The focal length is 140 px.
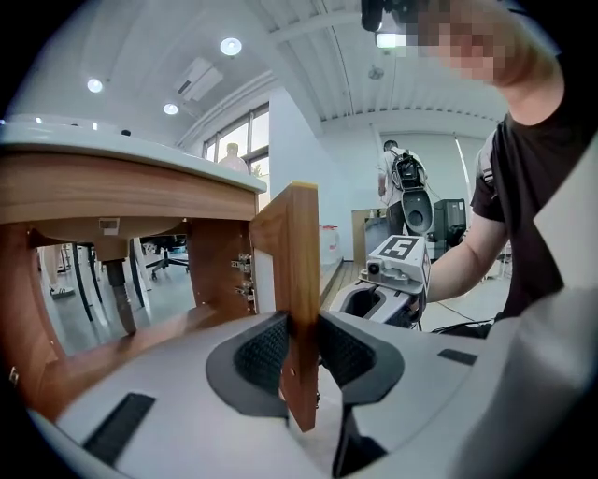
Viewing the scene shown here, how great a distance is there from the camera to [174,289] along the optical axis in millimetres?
863

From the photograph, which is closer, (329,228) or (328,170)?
(329,228)

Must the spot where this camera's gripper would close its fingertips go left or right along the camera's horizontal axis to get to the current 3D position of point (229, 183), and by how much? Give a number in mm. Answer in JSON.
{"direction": "left", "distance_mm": 150}

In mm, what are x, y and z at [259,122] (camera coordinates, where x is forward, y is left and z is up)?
(3434, 1254, 3634)

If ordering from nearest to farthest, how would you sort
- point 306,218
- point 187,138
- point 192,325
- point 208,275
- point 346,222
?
point 306,218
point 192,325
point 208,275
point 346,222
point 187,138

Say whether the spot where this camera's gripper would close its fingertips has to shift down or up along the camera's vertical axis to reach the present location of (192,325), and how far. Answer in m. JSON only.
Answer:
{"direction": "down", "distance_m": 0.176}

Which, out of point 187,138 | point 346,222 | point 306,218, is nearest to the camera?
point 306,218

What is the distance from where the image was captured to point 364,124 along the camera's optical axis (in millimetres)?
2151

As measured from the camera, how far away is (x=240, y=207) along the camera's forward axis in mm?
289

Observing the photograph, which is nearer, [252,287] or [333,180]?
[252,287]

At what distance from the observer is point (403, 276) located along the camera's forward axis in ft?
0.563

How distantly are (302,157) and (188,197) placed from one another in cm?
306.0

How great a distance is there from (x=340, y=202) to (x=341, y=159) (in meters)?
0.851

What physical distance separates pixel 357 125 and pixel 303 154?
125.0 centimetres

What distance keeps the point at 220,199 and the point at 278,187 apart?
2.963 m

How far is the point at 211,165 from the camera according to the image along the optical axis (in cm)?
19.7

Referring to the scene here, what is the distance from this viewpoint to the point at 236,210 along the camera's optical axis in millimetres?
279

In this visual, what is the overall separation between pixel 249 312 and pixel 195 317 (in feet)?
0.580

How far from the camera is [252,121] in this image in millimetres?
3510

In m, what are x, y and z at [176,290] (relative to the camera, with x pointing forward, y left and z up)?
(0.845, 0.953, -0.371)

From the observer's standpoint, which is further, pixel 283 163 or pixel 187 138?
pixel 187 138

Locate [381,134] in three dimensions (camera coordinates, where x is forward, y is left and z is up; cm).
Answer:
(220.5, -162.4, 217.0)

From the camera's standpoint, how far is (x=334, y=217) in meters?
2.599

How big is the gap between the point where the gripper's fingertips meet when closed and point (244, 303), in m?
0.317

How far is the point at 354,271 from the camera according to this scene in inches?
69.24

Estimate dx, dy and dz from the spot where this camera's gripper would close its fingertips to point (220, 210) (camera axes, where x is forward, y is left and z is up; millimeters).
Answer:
(131, 159, 114)

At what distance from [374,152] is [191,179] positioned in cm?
296.2
